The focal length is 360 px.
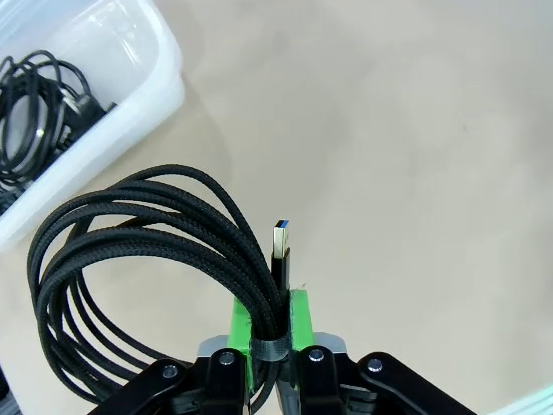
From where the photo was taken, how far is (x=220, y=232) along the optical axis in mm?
130

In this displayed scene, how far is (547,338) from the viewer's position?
0.35 meters

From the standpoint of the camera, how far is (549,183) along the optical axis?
33.9 cm

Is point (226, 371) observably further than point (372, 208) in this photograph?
No

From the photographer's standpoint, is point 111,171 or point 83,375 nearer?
point 83,375

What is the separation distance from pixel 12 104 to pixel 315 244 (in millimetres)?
365

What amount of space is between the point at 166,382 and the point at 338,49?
1.106 feet

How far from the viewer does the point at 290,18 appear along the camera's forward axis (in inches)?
13.33

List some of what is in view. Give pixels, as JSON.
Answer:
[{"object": "clear plastic bin", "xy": [149, 50]}, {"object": "coiled black braided cable", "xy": [145, 265]}]

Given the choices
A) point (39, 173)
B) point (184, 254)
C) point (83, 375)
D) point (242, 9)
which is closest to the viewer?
point (184, 254)

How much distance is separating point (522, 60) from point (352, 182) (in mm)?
263

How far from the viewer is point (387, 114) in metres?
0.34

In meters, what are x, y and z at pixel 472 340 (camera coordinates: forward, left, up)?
(0.350, -0.223, -0.148)

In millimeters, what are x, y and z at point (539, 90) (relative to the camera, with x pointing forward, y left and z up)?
(334, -311, 142)

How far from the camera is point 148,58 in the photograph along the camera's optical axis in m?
0.33

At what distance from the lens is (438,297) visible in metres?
0.35

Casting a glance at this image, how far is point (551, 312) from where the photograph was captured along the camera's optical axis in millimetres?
346

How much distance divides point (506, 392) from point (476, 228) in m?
0.23
